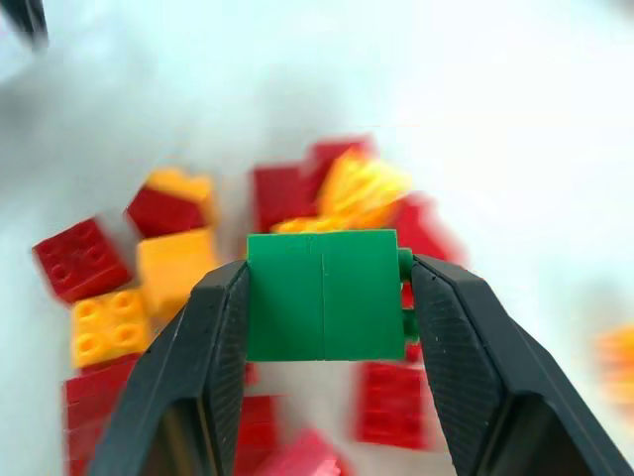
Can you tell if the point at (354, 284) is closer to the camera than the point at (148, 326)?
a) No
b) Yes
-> b)
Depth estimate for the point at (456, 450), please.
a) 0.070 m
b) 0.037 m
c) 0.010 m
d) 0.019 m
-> a)
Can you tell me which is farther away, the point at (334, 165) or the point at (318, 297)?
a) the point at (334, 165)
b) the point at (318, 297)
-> a)
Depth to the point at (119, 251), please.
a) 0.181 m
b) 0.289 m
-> a)
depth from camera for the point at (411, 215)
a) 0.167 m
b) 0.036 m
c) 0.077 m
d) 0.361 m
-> a)
